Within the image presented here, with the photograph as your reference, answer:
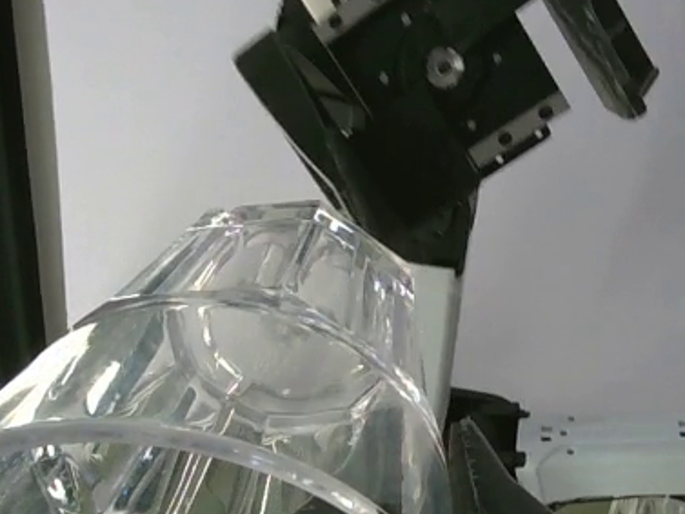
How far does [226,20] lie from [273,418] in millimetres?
773

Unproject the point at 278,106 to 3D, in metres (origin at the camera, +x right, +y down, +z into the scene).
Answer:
(-0.025, -0.060, 0.298)

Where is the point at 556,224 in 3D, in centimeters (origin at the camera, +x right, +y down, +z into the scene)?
(24.2, -3.7, 78.9)

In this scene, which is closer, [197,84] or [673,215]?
[673,215]

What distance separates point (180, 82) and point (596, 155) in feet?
1.54

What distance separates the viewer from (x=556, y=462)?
0.51 meters

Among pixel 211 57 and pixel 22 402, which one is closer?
pixel 22 402

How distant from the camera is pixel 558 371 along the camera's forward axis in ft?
2.79

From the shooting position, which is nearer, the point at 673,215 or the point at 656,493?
the point at 656,493

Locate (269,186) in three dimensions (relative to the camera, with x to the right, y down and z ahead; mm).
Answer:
(-83, -81, 865)

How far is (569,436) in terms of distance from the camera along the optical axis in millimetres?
526

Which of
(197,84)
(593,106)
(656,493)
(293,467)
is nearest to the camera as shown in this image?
(293,467)

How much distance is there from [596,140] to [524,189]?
93mm

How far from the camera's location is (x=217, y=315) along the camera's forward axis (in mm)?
110

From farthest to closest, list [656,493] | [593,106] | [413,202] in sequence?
1. [593,106]
2. [656,493]
3. [413,202]

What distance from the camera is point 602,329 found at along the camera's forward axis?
32.18 inches

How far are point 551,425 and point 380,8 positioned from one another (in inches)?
14.39

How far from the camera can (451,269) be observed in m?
0.43

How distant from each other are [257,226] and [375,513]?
76 millimetres

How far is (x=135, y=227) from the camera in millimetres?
933

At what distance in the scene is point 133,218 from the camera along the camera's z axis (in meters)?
0.93

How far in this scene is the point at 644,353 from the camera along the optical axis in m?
0.81

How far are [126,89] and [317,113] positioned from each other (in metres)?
0.64
